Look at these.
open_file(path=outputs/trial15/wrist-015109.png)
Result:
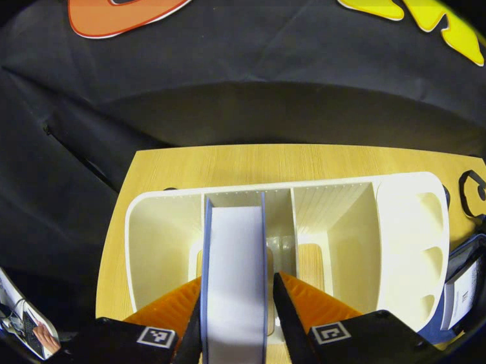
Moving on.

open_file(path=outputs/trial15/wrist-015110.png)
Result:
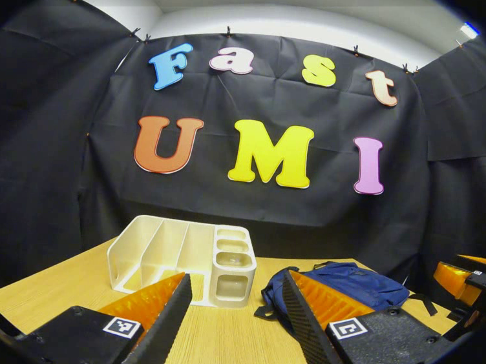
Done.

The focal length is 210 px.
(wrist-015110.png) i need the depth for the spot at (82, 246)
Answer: approx. 73.8 cm
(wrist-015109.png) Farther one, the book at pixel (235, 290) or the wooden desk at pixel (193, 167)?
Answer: the wooden desk
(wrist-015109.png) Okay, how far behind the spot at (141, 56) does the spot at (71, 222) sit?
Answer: approx. 27.6 cm
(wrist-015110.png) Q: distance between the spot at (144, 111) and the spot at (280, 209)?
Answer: approx. 79.7 cm
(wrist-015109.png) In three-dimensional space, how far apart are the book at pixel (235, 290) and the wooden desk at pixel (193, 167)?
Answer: approx. 35.1 cm
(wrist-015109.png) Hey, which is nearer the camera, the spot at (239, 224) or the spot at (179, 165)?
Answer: the spot at (239, 224)
